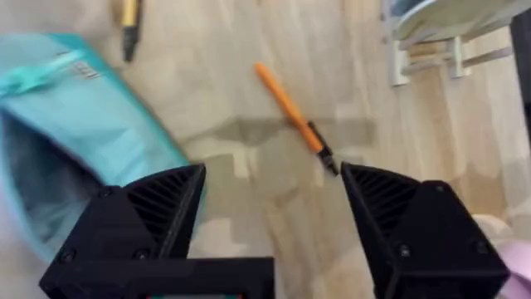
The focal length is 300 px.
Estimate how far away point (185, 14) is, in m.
0.308
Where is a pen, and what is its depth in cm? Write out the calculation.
Position in the image: (307, 128)
Endpoints: (257, 63), (338, 171)
Span in pixels = √((338 - 257)² + (171 - 63)²) = 135 px
Real span ≈ 14.3 cm
Depth = focal length · real span / span in pixels = 300 · 14.3 / 135 = 31.8 cm
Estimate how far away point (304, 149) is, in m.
0.330
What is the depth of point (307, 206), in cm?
33.5
